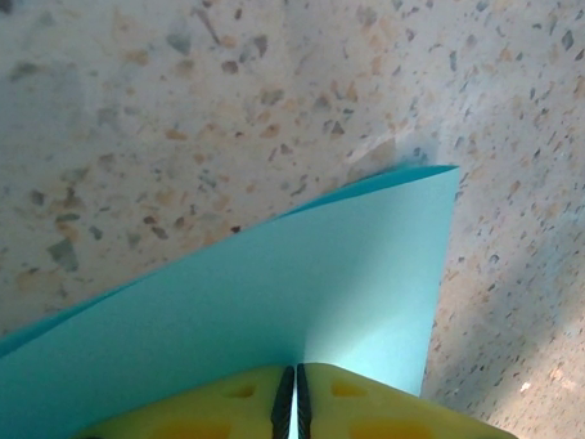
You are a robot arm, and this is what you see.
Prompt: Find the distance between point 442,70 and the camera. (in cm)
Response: Roughly 8.2 cm.

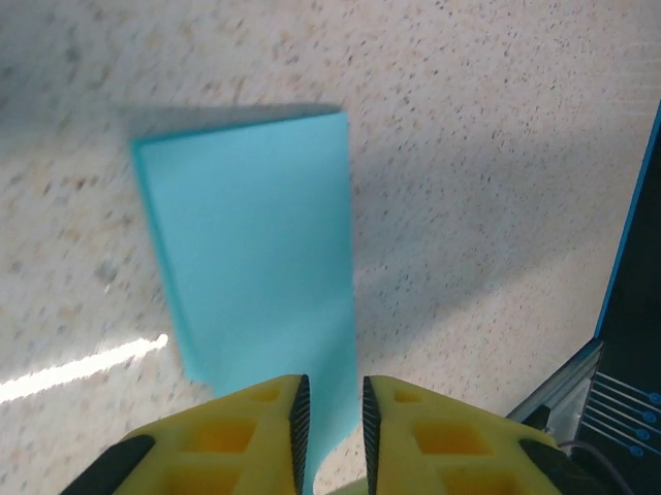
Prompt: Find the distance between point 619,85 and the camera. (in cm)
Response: Roughly 40.5 cm.

